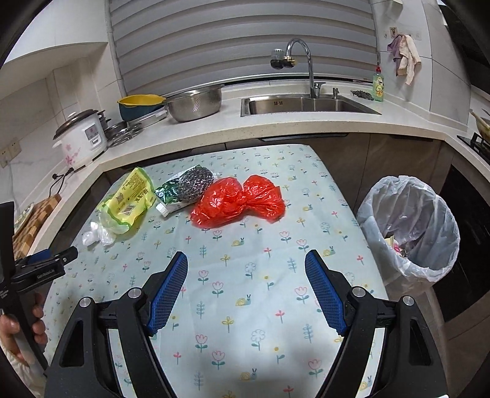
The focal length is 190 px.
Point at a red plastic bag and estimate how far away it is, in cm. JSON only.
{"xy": [225, 199], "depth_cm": 30.3}
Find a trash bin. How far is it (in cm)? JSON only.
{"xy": [400, 208], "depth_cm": 36.1}
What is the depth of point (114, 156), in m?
0.565
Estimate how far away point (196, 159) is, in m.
0.553
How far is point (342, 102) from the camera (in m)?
0.801
